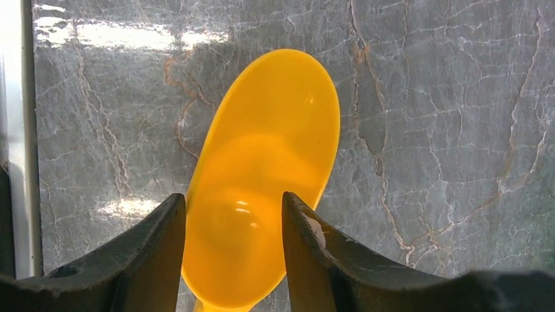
The scoop sits 1.3 in from the gripper's fingertips.
